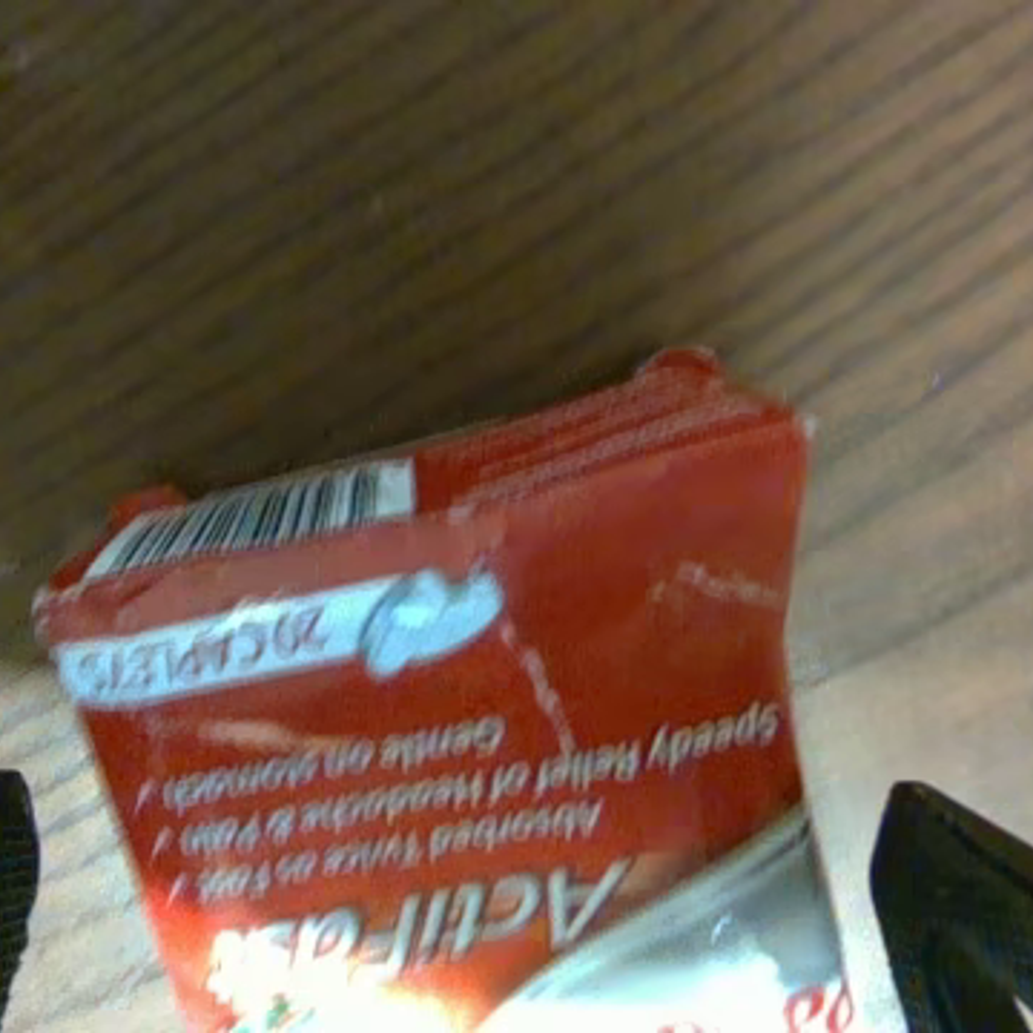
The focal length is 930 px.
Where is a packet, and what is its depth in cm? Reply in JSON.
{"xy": [420, 661], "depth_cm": 7.5}
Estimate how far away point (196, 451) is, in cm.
10.8
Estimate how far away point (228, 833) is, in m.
0.08
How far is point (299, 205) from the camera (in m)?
0.10
